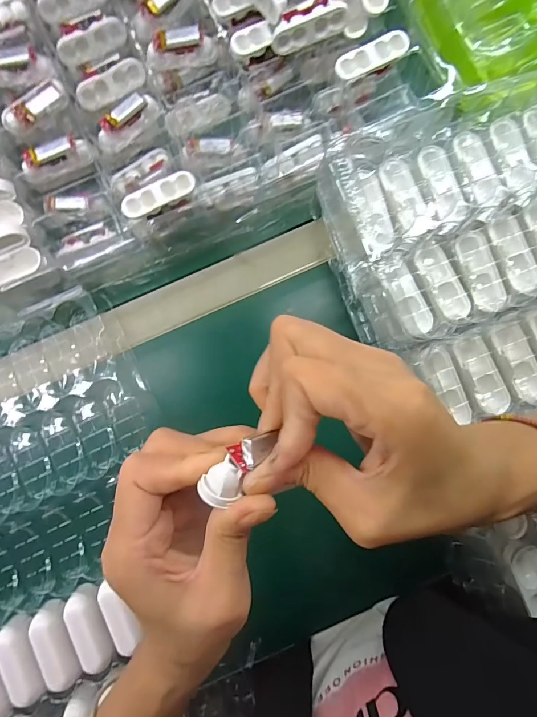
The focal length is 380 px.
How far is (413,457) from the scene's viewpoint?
0.137 m

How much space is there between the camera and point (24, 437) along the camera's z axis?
349 millimetres

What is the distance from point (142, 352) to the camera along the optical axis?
1.155 feet

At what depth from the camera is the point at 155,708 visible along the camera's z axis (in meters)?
0.196

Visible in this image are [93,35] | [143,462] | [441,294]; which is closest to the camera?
[143,462]

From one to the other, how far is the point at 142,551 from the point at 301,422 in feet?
0.303

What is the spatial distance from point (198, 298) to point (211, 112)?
0.180 m

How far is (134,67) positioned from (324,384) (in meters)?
0.361

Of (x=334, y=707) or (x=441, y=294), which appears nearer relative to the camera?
(x=334, y=707)

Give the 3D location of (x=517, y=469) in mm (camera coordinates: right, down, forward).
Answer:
(111, 50, 169)

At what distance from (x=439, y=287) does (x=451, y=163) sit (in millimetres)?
101

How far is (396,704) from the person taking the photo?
195 mm

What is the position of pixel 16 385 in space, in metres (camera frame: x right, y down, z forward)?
(-0.232, 0.025, 0.348)

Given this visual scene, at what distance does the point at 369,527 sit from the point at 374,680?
143mm

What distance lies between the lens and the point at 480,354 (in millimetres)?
294

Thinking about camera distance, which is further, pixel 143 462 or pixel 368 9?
pixel 368 9

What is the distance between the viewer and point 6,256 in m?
0.309

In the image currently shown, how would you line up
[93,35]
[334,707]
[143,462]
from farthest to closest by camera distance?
1. [93,35]
2. [334,707]
3. [143,462]

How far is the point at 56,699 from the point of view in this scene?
0.306 m

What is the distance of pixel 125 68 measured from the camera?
0.333 metres

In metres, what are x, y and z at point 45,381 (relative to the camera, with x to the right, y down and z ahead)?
(-0.206, 0.021, 0.350)

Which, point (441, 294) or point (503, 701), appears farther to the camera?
point (441, 294)

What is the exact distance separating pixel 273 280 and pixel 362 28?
0.219m
